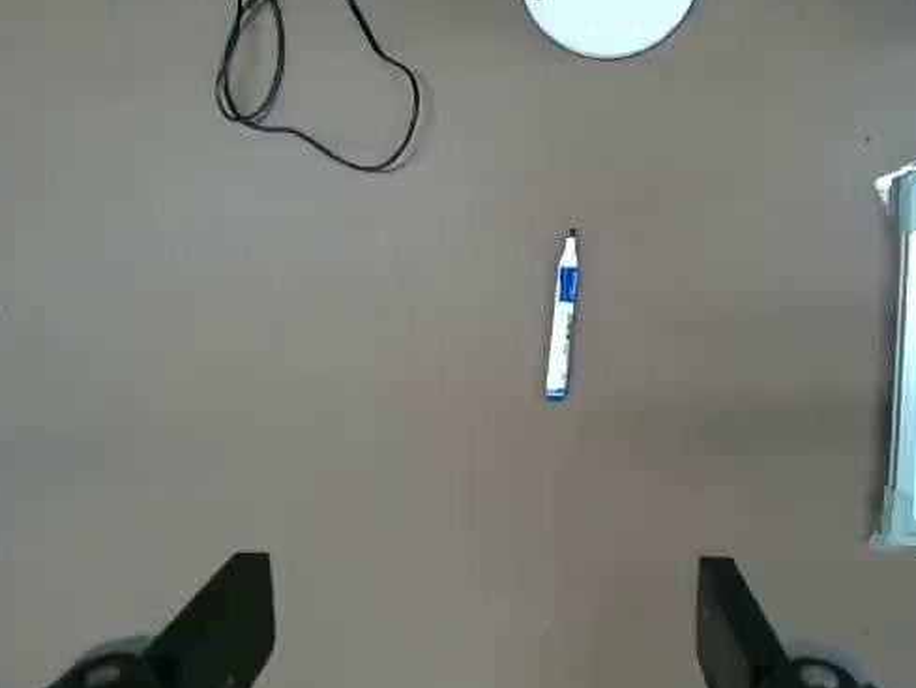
(1) The marker @ (562, 315): left or right of the hand?
Solution: right
(2) Forward gap along the tool axis between gripper tips and the marker @ (562, 315)? A rough figure will do. Spell it out.
Solution: forty-three centimetres
